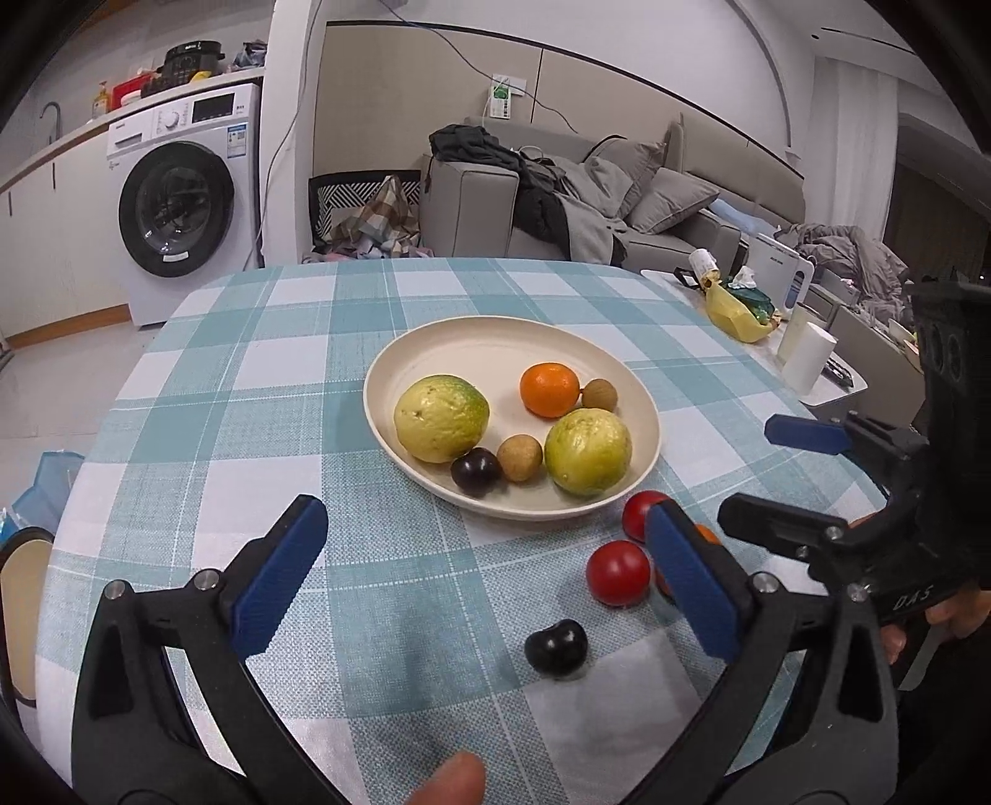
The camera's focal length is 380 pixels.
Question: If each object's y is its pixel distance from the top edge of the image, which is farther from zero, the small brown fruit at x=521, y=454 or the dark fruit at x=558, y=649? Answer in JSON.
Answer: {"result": "the dark fruit"}

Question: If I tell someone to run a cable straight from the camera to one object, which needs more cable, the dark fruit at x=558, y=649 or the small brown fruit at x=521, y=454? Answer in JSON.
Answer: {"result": "the small brown fruit"}

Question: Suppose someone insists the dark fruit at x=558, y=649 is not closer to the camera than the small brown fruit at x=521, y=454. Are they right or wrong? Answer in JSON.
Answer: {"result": "wrong"}

